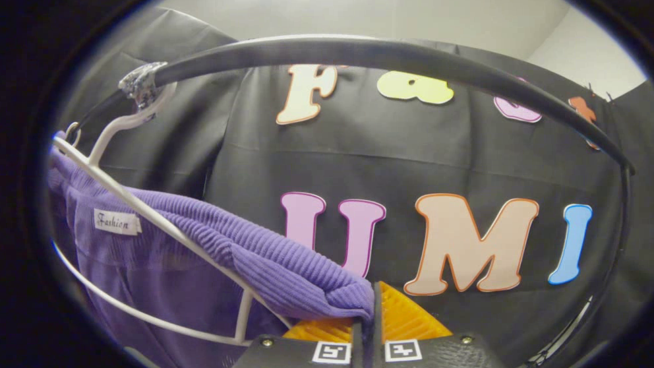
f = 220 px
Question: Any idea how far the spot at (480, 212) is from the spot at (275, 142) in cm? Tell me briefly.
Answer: The 3D distance between the spot at (480, 212) and the spot at (275, 142) comes to 63.6 cm.

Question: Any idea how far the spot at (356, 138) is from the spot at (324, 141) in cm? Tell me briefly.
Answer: The 3D distance between the spot at (356, 138) and the spot at (324, 141) comes to 9.6 cm.

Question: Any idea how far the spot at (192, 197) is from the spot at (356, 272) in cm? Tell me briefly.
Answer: The 3D distance between the spot at (192, 197) and the spot at (356, 272) comes to 58.2 cm.

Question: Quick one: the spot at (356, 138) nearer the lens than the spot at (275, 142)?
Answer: yes

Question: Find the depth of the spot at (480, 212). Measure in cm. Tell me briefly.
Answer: The camera sees the spot at (480, 212) at a depth of 39.2 cm.

